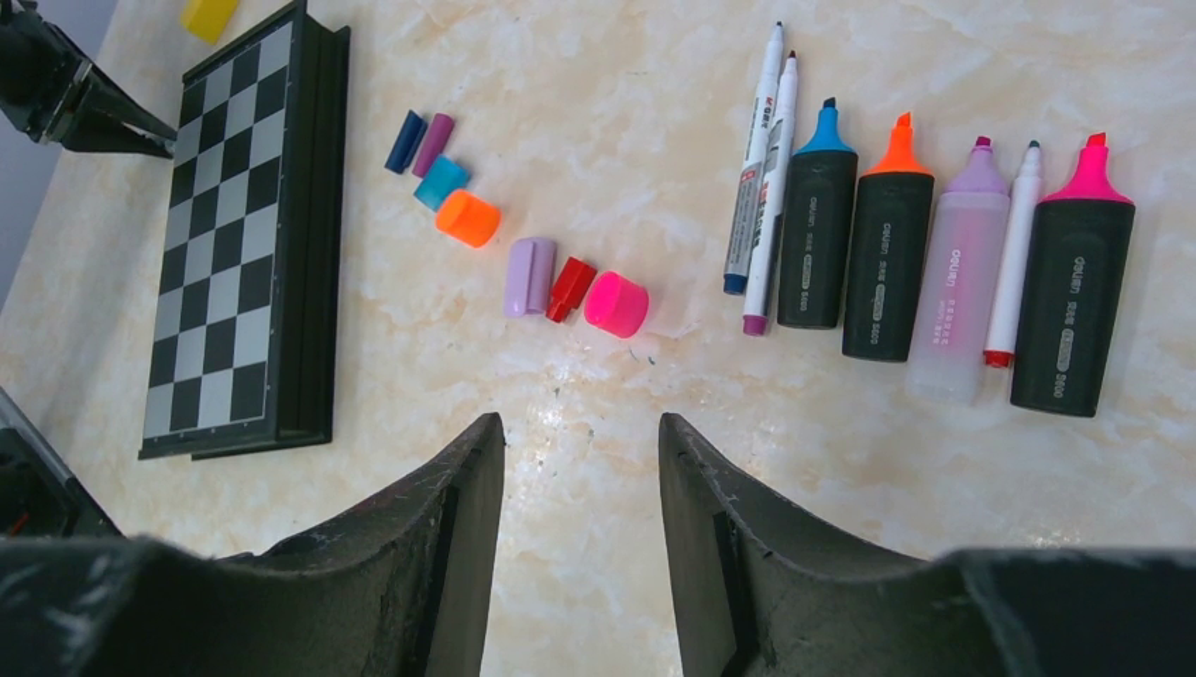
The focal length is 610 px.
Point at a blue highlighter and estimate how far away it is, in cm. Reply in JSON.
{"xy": [824, 162], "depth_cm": 25.2}
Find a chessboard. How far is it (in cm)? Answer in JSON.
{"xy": [239, 401], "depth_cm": 38.3}
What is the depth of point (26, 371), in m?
0.64
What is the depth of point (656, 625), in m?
0.27
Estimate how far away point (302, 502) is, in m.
0.39
